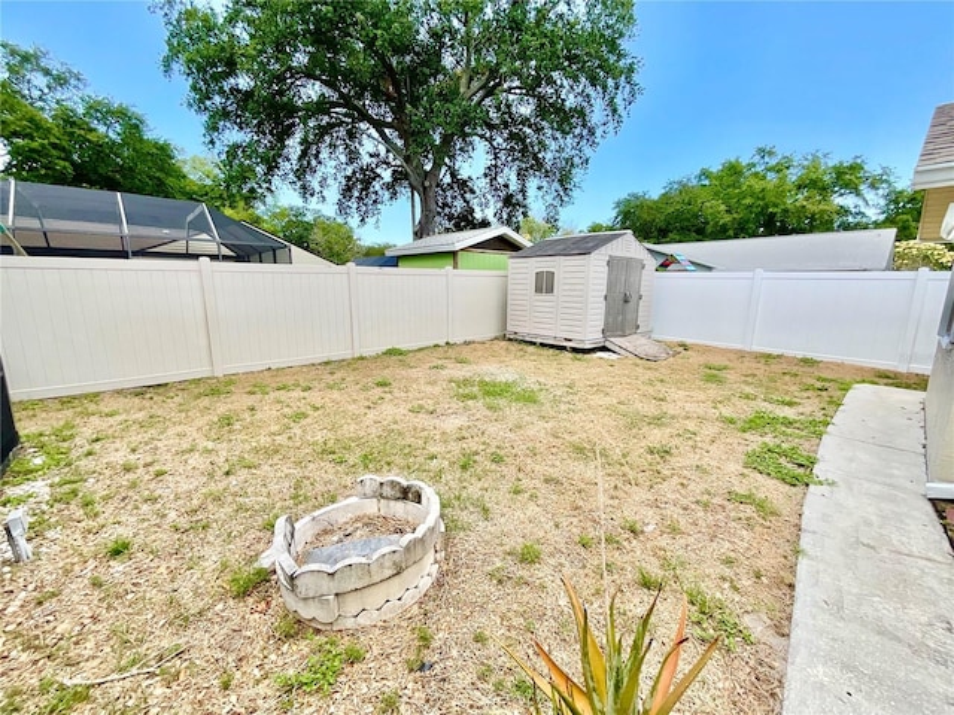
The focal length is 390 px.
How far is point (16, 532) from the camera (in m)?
1.992
